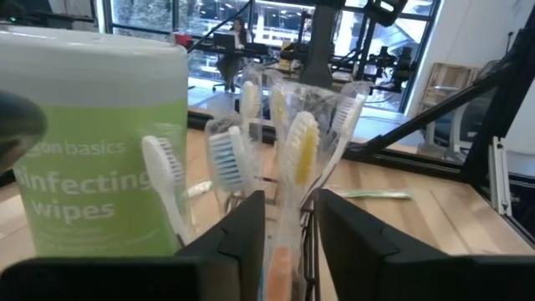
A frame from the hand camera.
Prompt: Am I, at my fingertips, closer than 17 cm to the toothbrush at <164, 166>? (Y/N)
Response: Y

